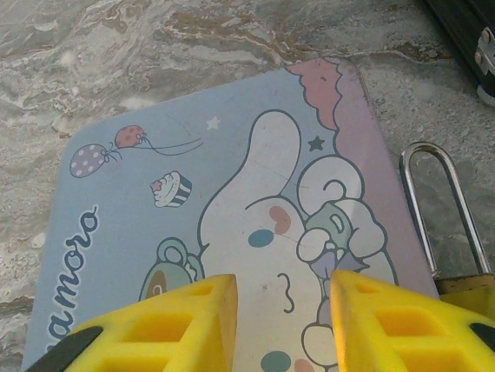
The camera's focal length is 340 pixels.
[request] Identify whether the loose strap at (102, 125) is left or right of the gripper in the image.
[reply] not found
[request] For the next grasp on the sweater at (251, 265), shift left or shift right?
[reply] sweater not visible
[request] Find a padlock and give the pixel.
[reply] (470, 284)
